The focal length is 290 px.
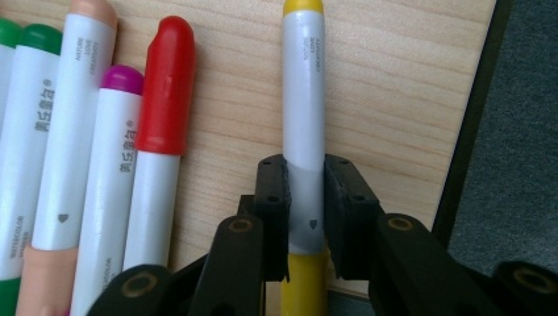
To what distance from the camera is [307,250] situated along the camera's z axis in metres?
0.082

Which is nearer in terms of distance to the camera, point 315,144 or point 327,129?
point 315,144

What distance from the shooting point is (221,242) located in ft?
0.200

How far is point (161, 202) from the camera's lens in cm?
9.9

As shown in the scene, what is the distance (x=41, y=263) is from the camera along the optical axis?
0.317ft

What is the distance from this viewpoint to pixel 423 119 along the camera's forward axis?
110 millimetres

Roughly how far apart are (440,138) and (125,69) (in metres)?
0.119

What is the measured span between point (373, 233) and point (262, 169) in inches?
1.32

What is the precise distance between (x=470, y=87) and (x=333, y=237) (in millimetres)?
84

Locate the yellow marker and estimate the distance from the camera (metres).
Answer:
[303, 99], 0.081 metres

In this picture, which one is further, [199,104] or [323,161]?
[199,104]

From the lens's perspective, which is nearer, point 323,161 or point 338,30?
point 323,161

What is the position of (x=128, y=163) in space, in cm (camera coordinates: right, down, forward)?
(-5.2, 0.2, 9.9)

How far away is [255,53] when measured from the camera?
0.110 metres

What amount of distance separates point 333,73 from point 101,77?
0.276ft

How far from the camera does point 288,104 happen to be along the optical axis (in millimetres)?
83

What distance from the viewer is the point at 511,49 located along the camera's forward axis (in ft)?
2.390

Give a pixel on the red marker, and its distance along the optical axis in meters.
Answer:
(162, 112), 0.096 meters

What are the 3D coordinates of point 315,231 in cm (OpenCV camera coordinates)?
(1.1, 2.1, 8.2)
